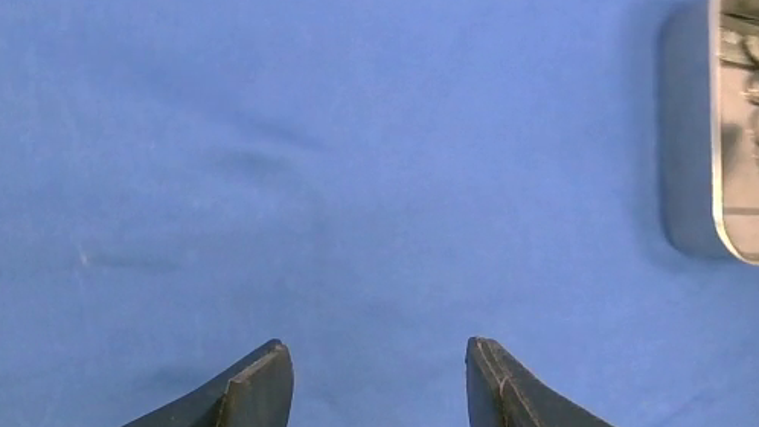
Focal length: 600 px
After a 10 centimeters push forward along its pointing axis, is the end effector still shy of the tray at <691, 133>? True or false?
Answer: True
Which way is the tray at <691, 133>, left or right of the gripper jaws?
Answer: Right
